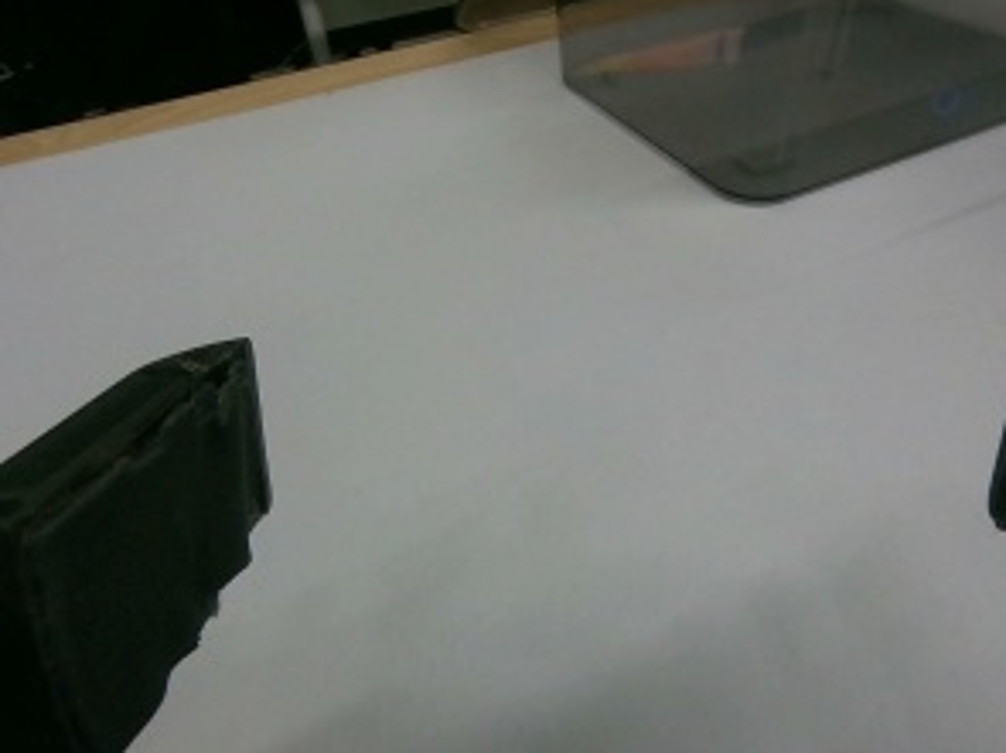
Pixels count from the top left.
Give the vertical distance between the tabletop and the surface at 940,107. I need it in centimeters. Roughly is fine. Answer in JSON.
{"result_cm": 2}
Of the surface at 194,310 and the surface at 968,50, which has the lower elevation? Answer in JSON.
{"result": "surface at 194,310"}
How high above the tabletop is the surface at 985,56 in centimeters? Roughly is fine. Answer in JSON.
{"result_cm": 4}
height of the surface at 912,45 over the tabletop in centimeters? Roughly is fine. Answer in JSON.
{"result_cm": 5}
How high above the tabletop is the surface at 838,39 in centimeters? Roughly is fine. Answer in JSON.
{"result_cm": 6}
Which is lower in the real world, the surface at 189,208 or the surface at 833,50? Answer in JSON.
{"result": "surface at 189,208"}
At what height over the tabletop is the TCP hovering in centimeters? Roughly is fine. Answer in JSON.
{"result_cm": 7}
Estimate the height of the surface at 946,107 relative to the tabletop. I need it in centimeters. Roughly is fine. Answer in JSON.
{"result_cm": 2}
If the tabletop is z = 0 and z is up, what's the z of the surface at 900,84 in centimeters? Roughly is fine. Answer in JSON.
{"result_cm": 4}
